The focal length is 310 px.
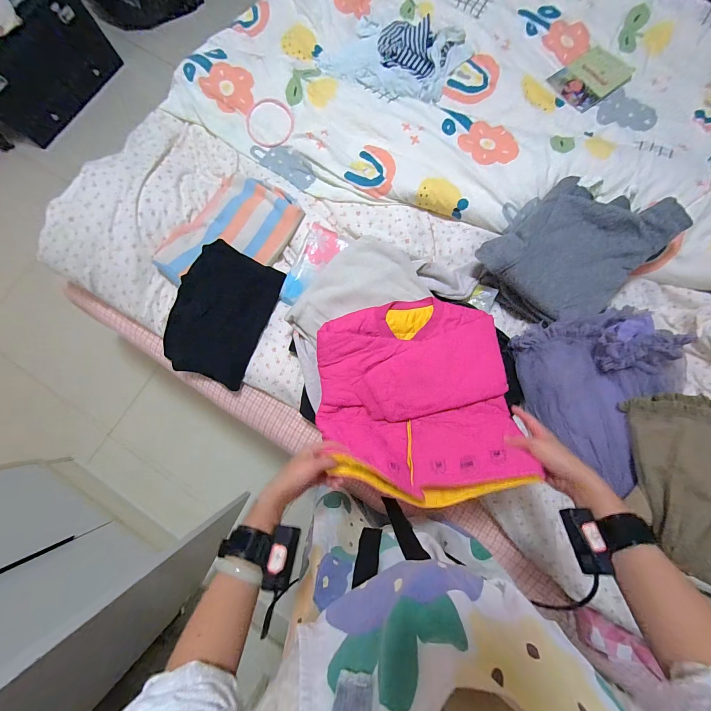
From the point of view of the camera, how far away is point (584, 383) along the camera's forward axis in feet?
2.15

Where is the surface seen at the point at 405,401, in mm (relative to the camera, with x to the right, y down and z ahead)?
(102, 93, 633)

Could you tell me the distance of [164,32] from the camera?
5.460 ft

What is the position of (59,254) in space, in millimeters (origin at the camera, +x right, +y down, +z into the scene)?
(-665, -226, 702)

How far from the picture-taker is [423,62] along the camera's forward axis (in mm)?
870

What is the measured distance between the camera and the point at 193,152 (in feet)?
2.78

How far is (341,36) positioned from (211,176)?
0.58 m

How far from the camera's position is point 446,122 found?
0.81 m

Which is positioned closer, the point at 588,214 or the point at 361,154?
the point at 588,214

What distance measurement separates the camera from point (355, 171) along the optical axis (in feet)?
2.53

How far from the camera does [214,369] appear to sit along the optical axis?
30.23 inches

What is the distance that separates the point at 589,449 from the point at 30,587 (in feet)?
4.55

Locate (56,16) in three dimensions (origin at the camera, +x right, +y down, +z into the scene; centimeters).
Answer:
(-129.4, -146.8, 135.5)

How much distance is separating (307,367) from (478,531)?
0.54 meters

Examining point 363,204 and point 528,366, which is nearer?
point 528,366

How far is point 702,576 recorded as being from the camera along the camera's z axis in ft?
1.79

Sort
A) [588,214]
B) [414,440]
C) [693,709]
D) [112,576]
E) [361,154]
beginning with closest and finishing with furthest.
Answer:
[693,709], [414,440], [588,214], [361,154], [112,576]

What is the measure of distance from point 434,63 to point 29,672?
1.44m

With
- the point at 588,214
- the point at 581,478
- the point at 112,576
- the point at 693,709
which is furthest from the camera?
the point at 112,576

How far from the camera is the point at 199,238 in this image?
77.0 cm

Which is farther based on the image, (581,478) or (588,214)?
(588,214)

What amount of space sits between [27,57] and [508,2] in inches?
77.08

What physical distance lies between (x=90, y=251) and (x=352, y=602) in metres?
0.86
